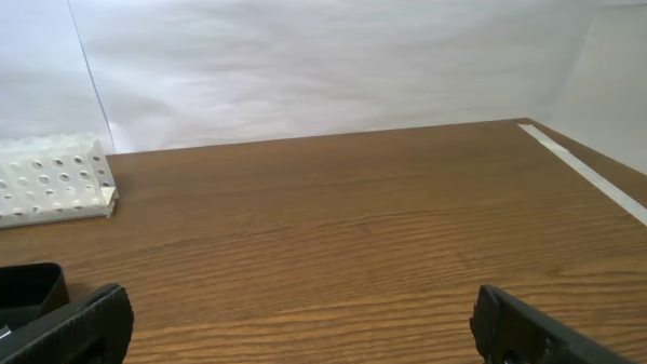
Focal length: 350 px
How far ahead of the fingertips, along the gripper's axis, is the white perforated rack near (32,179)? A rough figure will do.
I'd say 26 cm.
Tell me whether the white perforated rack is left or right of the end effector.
Left, no doubt.
